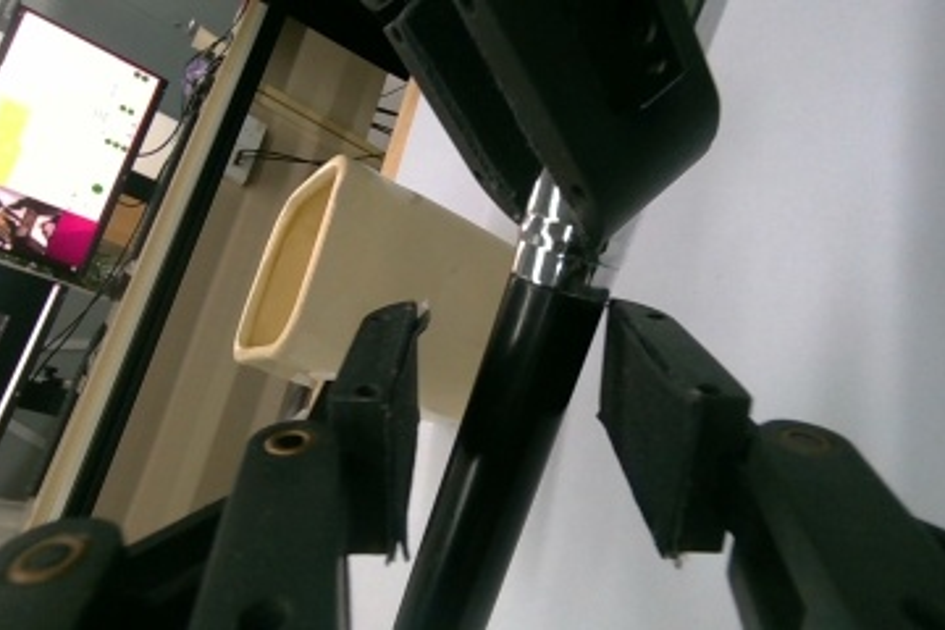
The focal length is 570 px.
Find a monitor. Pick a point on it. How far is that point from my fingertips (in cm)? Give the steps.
Where the fingertips would meet: pixel (501, 352), depth ≈ 11.4 cm
Monitor: pixel (43, 153), depth ≈ 145.1 cm
Ahead = object depth - fingertip depth = 145.1 - 11.4 = 133.7 cm
Right of the fingertips ≈ -106.2 cm
Down from the fingertips ≈ -42.1 cm
Straight-line distance = √(ahead² + right² + down²) = √(133.7² + (-106.2)² + (-42.1)²) = 175.9 cm
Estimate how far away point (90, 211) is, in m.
1.517
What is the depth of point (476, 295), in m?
0.230
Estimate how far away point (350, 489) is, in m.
0.074
